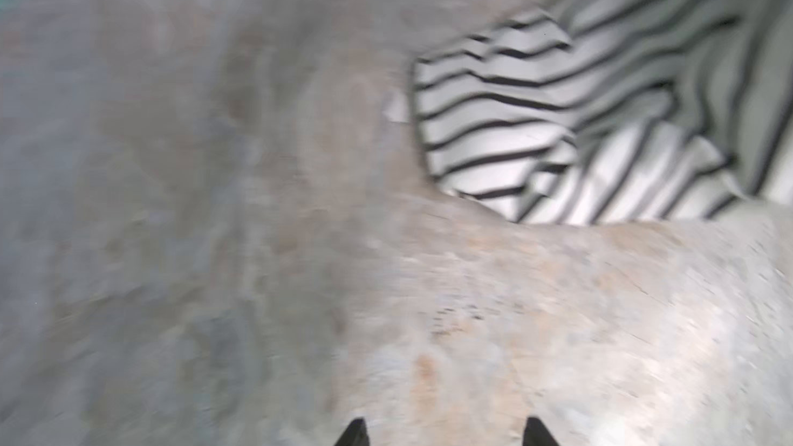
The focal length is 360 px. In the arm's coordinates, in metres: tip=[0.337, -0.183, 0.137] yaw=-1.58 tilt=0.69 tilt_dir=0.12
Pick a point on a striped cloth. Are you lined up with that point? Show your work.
Striped cloth: at (630, 132)
Going straight down, the gripper lands at: (464, 362)
Gap right in the image ≈ 0.111 m
Gap up in the image ≈ 0.135 m
Image right, in the arm's axes = (cos(yaw), sin(yaw)) = (cos(-1.58), sin(-1.58)) = (-0.009, -1.000)
Image up, in the arm's axes = (-sin(yaw), cos(yaw)) = (1.000, -0.009)
Move = gap right × image right + gap up × image up = 0.111 × (-0.009, -1.000) + 0.135 × (1.000, -0.009) = (0.134, -0.112) m
Goal = tip + move = (0.337, -0.183) + (0.134, -0.112) = (0.471, -0.295) m
Length of the move = √(0.134² + (-0.112)²) = 0.175 m
Lined up (within 0.02 m)? 0.175 ≥ 0.02, so no
